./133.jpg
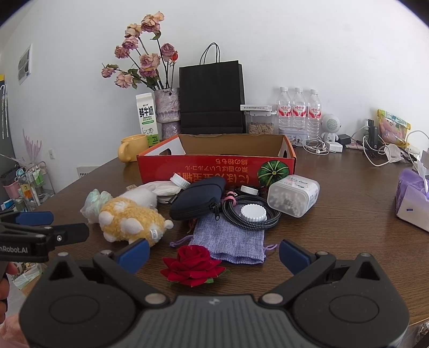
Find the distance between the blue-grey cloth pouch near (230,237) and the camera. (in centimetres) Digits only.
25.1

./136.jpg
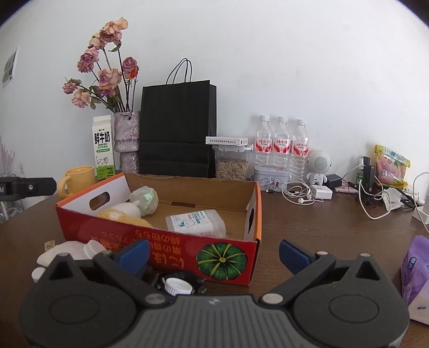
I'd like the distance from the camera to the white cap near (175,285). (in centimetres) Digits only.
19.8

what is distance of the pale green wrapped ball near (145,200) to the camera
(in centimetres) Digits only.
37.4

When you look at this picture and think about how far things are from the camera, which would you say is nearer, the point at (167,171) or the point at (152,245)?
point at (152,245)

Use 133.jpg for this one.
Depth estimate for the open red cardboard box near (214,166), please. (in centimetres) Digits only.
37.8

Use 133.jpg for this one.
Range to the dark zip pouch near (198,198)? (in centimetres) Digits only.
27.2

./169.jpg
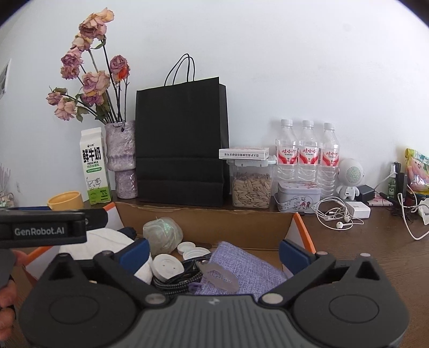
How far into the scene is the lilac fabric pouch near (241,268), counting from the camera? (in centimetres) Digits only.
19.7

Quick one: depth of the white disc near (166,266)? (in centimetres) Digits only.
23.0

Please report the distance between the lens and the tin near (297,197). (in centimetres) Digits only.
44.7

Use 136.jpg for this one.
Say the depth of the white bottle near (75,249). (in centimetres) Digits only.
24.1

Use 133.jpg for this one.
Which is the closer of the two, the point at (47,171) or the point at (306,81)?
point at (306,81)

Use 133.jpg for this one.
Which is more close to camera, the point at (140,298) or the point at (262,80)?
point at (140,298)

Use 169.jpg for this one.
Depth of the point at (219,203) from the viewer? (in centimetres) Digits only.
51.5

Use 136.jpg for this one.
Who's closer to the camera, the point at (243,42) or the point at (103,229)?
point at (103,229)

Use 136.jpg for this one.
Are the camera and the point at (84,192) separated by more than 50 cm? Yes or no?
no

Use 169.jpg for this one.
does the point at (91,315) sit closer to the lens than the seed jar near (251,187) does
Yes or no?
yes

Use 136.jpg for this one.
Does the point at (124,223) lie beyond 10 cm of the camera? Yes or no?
yes

